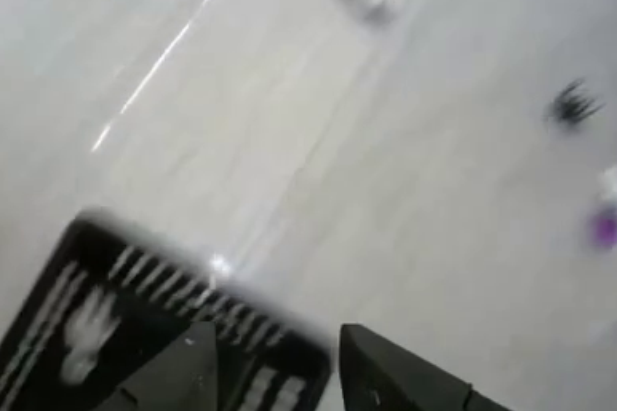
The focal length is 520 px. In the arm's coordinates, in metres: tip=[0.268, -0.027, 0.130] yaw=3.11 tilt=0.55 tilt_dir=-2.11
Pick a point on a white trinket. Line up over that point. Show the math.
White trinket: at (88, 335)
Going straight down, the gripper lands at: (172, 333)
Offset right in the image ≈ -0.037 m
Offset up in the image ≈ 0.000 m
Image right, in the arm's axes = (cos(yaw), sin(yaw)) = (cos(3.11), sin(3.11)) = (-1.000, 0.032)
Image up, in the arm's axes = (-sin(yaw), cos(yaw)) = (-0.032, -1.000)
Move = offset right × image right + offset up × image up = -0.037 × (-1.000, 0.032) + 0.000 × (-0.032, -1.000) = (0.037, -0.001) m
New position = tip + move = (0.268, -0.027) + (0.037, -0.001) = (0.305, -0.028) m
Length of the move = √(0.037² + (-0.001)²) = 0.037 m
Lined up to begin with (within 0.02 m)? 0.037 ≥ 0.02, so no
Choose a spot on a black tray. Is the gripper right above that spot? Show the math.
Black tray: at (117, 315)
Going straight down, the gripper lands at: (172, 333)
Offset right in the image ≈ -0.025 m
Offset up in the image ≈ 0.008 m
Image right, in the arm's axes = (cos(yaw), sin(yaw)) = (cos(3.11), sin(3.11)) = (-1.000, 0.032)
Image up, in the arm's axes = (-sin(yaw), cos(yaw)) = (-0.032, -1.000)
Move = offset right × image right + offset up × image up = -0.025 × (-1.000, 0.032) + 0.008 × (-0.032, -1.000) = (0.025, -0.009) m
New position = tip + move = (0.268, -0.027) + (0.025, -0.009) = (0.293, -0.036) m
Length of the move = √(0.025² + (-0.009)²) = 0.027 m
Lined up (within 0.02 m)? 0.027 ≥ 0.02, so no
